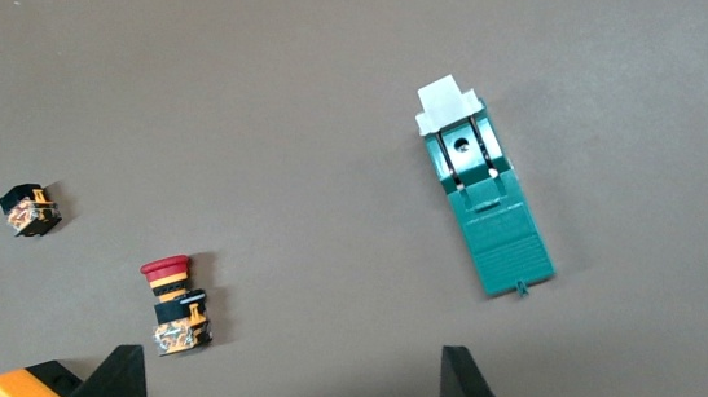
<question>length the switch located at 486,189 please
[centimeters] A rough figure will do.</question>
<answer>about 14cm</answer>
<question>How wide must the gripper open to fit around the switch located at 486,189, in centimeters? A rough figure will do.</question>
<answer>about 4cm</answer>
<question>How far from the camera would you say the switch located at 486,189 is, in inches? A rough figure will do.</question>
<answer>about 12in</answer>
